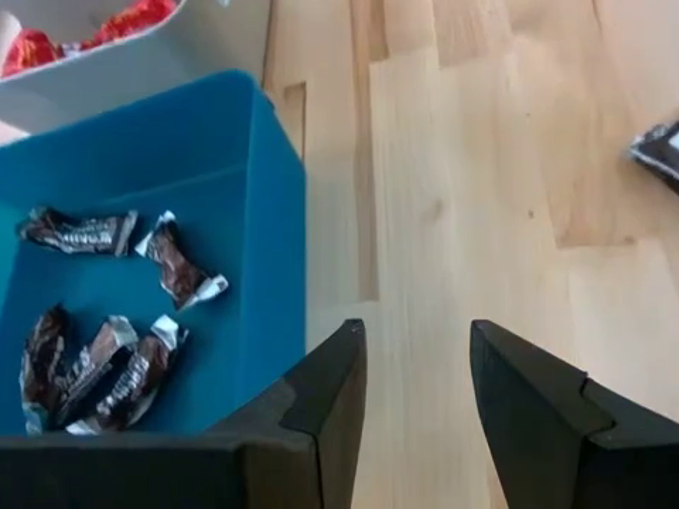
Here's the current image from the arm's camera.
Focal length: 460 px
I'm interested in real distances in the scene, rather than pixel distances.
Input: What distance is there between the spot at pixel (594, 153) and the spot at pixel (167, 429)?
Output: 26 cm
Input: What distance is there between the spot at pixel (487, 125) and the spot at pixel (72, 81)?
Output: 24 cm
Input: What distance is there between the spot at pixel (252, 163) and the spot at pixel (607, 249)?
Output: 16 cm
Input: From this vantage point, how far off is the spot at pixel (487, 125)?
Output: 24 cm
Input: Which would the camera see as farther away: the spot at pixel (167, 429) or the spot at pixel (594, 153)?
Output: the spot at pixel (167, 429)
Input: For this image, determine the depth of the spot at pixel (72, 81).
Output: 28 cm
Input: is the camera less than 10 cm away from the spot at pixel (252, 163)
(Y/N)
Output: N
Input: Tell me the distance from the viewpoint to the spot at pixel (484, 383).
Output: 9 cm
